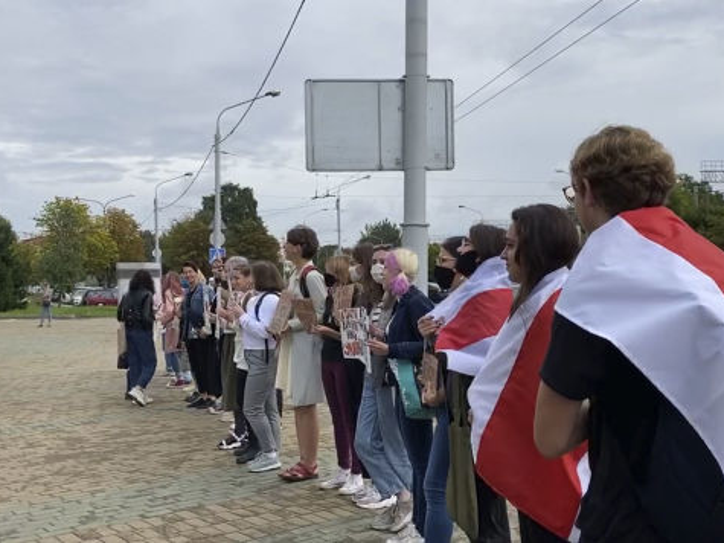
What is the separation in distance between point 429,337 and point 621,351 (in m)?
2.61

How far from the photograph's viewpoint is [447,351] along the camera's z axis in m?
3.94

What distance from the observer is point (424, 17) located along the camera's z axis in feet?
20.7

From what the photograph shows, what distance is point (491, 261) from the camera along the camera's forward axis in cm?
403

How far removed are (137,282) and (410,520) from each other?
24.6ft

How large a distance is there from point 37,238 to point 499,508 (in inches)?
3000

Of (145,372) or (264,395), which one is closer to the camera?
(264,395)

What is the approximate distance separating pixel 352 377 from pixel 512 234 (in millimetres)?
3531

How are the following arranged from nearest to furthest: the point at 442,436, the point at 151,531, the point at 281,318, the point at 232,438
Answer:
the point at 442,436
the point at 151,531
the point at 281,318
the point at 232,438

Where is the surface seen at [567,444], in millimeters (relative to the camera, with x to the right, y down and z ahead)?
(492, 414, 2008)

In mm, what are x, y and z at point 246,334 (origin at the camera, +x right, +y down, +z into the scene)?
(-983, 538, 7190)

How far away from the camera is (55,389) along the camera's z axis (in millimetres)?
13794

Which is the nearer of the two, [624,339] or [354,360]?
[624,339]

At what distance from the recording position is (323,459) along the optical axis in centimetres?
786

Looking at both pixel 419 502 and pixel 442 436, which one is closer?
pixel 442 436

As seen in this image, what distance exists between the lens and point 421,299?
16.7 ft

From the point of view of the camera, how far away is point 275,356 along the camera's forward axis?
284 inches

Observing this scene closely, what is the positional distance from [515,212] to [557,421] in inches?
46.8

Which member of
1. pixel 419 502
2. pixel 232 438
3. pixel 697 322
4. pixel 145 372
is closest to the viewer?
pixel 697 322

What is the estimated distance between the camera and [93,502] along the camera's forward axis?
663cm

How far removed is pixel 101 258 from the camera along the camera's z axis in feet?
200

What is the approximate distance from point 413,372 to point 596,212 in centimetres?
290

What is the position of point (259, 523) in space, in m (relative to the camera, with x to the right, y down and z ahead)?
(-0.71, 1.75, 5.86)
